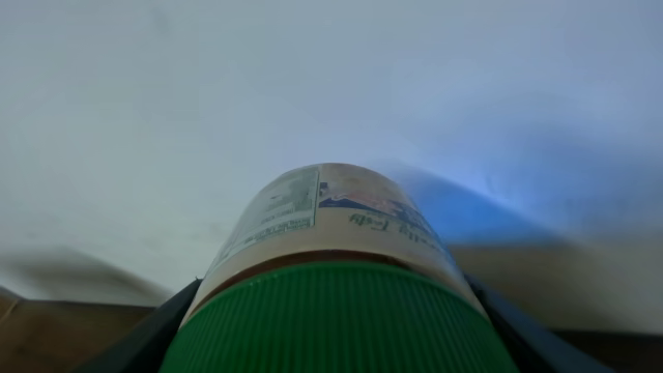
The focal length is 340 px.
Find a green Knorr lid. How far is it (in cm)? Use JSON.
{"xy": [327, 316], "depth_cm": 5.1}
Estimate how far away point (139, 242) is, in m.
0.324
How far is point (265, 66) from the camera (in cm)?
15.5
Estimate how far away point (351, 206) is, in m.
0.078
